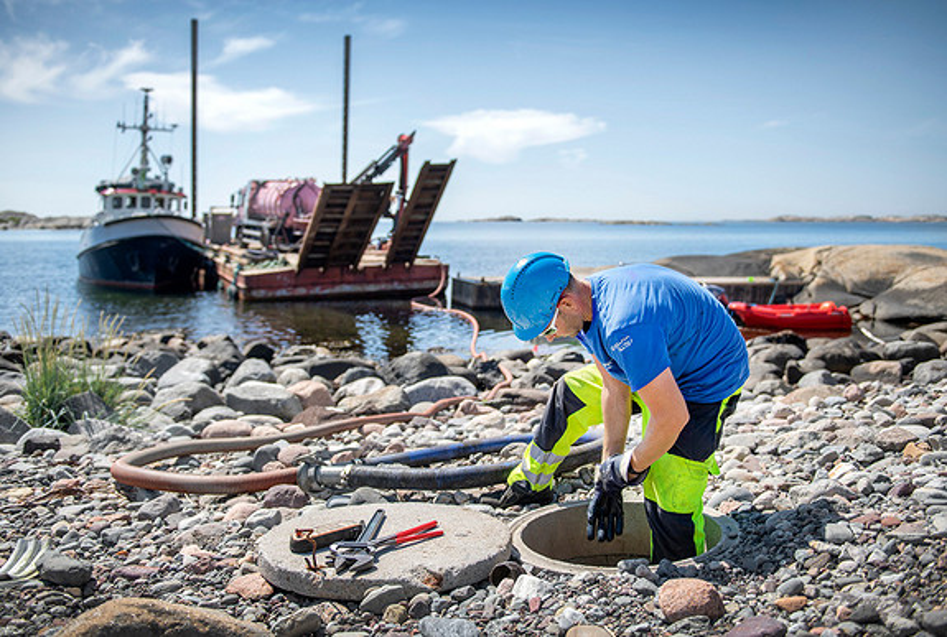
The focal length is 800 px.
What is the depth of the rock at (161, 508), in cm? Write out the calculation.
Edge pixels: (137, 517), (179, 499)
Real span ~ 24.0 cm
Span in the image = sqrt((179 - 137)**2 + (517 - 499)**2) = 46 px
Depth = focal length * real span / span in the image = 800 * 24.0 / 46 = 417.4 cm
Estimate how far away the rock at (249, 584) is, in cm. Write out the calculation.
Edge pixels: (224, 588), (273, 588)
Real span ~ 19.8 cm
Span in the image = 273 - 224 = 49 px
Depth = focal length * real span / span in the image = 800 * 19.8 / 49 = 323.3 cm
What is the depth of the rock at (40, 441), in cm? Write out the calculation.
Edge pixels: (15, 444), (62, 437)
Real span ~ 32.0 cm
Span in the image = sqrt((62 - 15)**2 + (444 - 437)**2) = 48 px
Depth = focal length * real span / span in the image = 800 * 32.0 / 48 = 533.3 cm
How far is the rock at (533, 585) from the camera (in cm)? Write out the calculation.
Edge pixels: (512, 588), (551, 588)
Real span ~ 14.9 cm
Span in the image = 551 - 512 = 39 px
Depth = focal length * real span / span in the image = 800 * 14.9 / 39 = 305.6 cm
